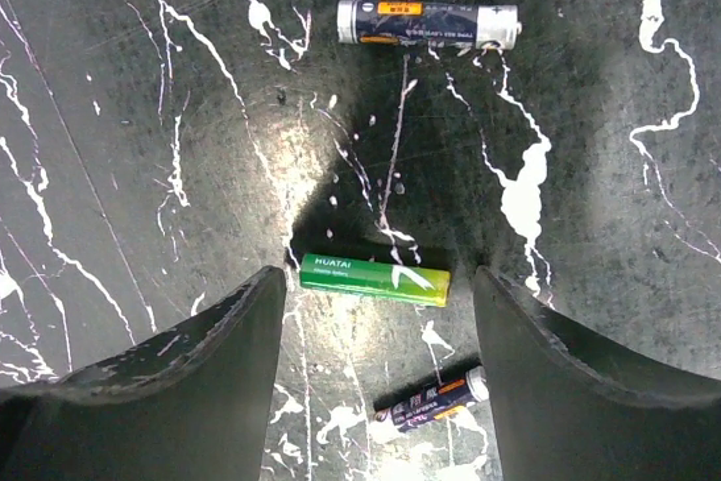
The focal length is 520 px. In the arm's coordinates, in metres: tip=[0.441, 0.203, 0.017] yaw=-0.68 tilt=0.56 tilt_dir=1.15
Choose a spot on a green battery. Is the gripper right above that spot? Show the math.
Green battery: at (423, 286)
Where the gripper would land: (379, 283)
Offset right in the image ≈ 0.013 m
Offset up in the image ≈ 0.001 m
Image right, in the arm's axes = (cos(yaw), sin(yaw)) = (cos(-0.68), sin(-0.68)) = (0.778, -0.629)
Image up, in the arm's axes = (-sin(yaw), cos(yaw)) = (0.629, 0.778)
Move = offset right × image right + offset up × image up = 0.013 × (0.778, -0.629) + 0.001 × (0.629, 0.778) = (0.011, -0.007) m
Goal = tip + move = (0.441, 0.203) + (0.011, -0.007) = (0.452, 0.196) m
Length of the move = √(0.011² + (-0.007)²) = 0.013 m
Lined up (within 0.02 m)? 0.013 < 0.02, so yes
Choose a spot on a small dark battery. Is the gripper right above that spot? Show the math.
Small dark battery: at (364, 20)
Where the gripper would land: (379, 283)
Offset right in the image ≈ -0.002 m
Offset up in the image ≈ 0.071 m
Image right, in the arm's axes = (cos(yaw), sin(yaw)) = (cos(-0.68), sin(-0.68)) = (0.778, -0.629)
Image up, in the arm's axes = (-sin(yaw), cos(yaw)) = (0.629, 0.778)
Move = offset right × image right + offset up × image up = -0.002 × (0.778, -0.629) + 0.071 × (0.629, 0.778) = (0.043, 0.056) m
Goal = tip + move = (0.441, 0.203) + (0.043, 0.056) = (0.484, 0.259) m
Length of the move = √(0.043² + 0.056²) = 0.071 m
Lined up (within 0.02 m)? 0.071 ≥ 0.02, so no
